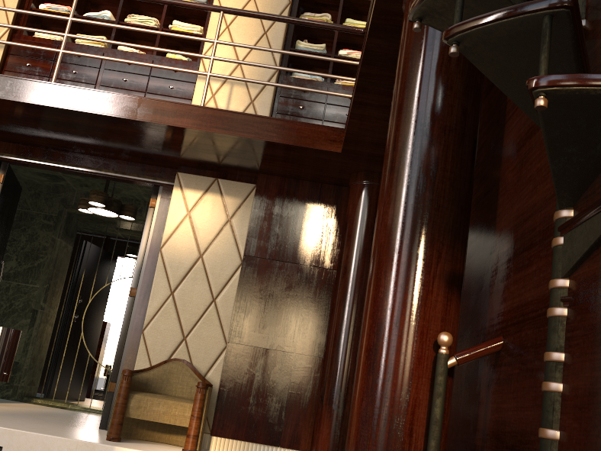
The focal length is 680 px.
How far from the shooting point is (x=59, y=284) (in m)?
6.64

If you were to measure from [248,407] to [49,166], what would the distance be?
7.66ft

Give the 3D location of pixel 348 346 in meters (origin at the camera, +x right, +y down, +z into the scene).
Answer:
(0.30, 0.75, 4.19)

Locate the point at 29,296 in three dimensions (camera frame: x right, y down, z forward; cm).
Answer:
(-253, 66, 628)

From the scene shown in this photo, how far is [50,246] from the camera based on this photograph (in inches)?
253

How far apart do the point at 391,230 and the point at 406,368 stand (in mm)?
433

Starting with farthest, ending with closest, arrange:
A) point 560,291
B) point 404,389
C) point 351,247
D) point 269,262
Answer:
point 269,262, point 351,247, point 404,389, point 560,291

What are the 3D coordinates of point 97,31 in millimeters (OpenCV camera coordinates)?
(-1678, -1599, 5581)

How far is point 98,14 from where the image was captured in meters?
5.49

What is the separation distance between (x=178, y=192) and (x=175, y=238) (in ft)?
1.12

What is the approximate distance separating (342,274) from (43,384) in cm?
360

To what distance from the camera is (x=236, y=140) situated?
4.29 metres

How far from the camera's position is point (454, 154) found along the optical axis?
7.16 ft

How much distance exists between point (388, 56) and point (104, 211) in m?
3.44

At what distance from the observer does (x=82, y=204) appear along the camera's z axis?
5.80 m

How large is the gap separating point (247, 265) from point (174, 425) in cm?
116

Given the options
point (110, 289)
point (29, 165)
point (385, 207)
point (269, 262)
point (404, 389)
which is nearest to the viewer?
point (404, 389)

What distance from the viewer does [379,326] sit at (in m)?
2.07

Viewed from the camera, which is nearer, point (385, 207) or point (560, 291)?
point (560, 291)

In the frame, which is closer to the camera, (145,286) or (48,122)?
(48,122)

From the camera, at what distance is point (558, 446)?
144 cm

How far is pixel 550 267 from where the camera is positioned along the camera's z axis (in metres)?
1.67

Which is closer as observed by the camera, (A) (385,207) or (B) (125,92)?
(A) (385,207)
